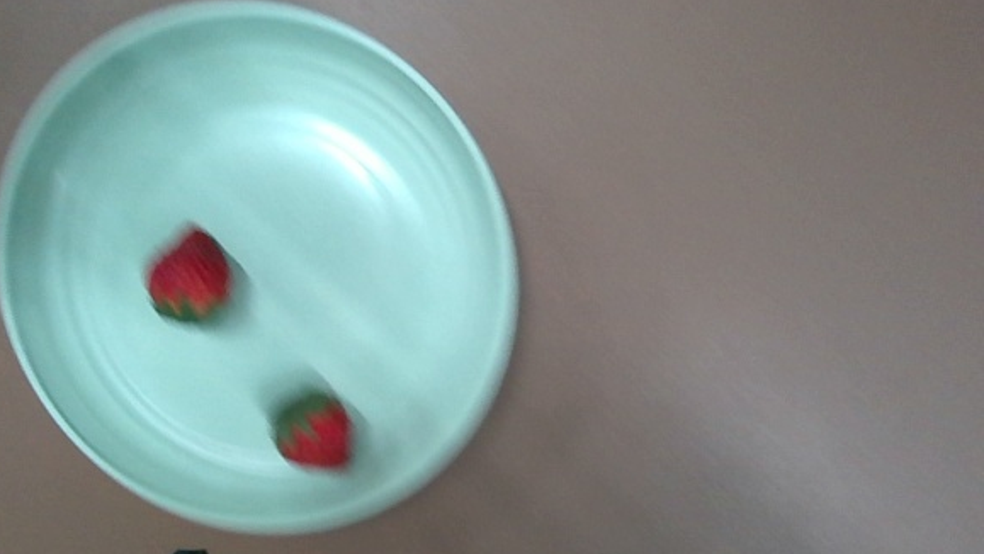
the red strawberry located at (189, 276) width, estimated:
34 millimeters
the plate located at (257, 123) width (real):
205 millimeters
